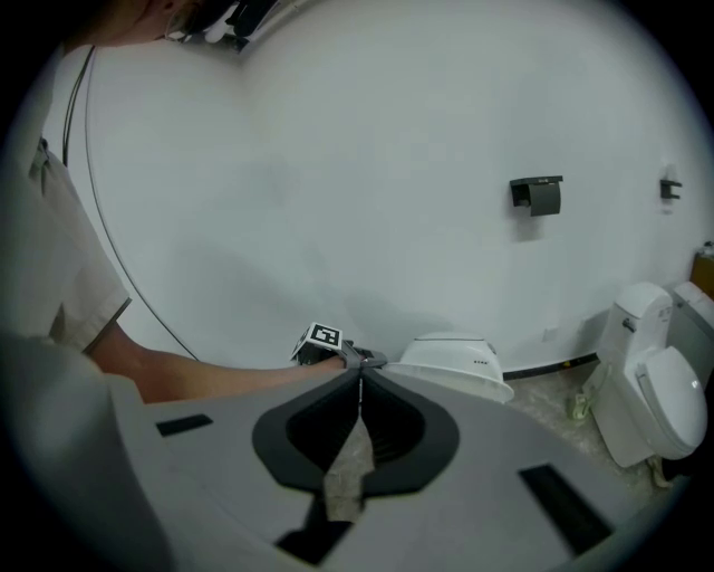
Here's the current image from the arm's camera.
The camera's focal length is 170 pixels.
real distance the spot at (480, 202) to the spot at (224, 196) - 1.020 m
camera range to the spot at (267, 222) - 0.734 m
distance from camera to the spot at (508, 221) - 0.502 m
